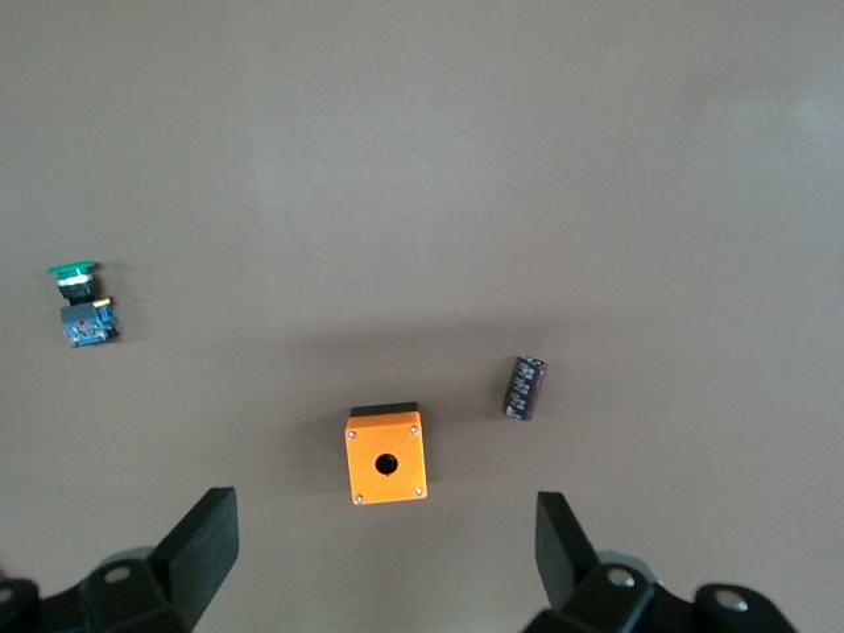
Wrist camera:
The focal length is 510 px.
Which would survive longer if the image were gradually cropped from the right: the small dark cylinder at (x=526, y=389) or the green-capped button at (x=81, y=309)?
Options: the green-capped button | the small dark cylinder
the green-capped button
If you're looking at the green-capped button at (x=81, y=309) in the image and want to look at the small dark cylinder at (x=526, y=389) next, which way do you shift your gaze, left or right?
Options: left | right
right
